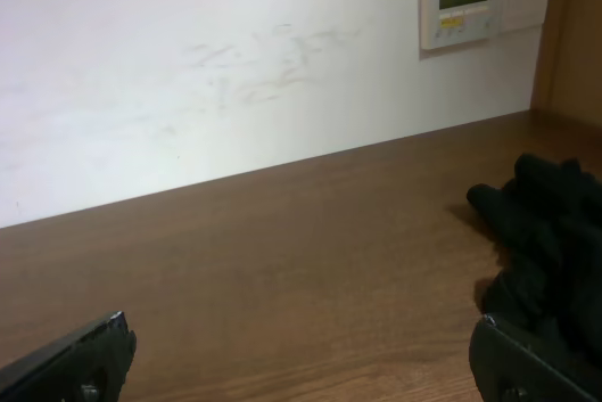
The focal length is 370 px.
What forward advance puts the fingertips level with the black fabric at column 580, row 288 in metres? Format: JSON Answer: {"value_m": 0.142}
In which lateral direction, left or right, does the black fabric sit relative to the gripper? Format: JSON Answer: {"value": "right"}
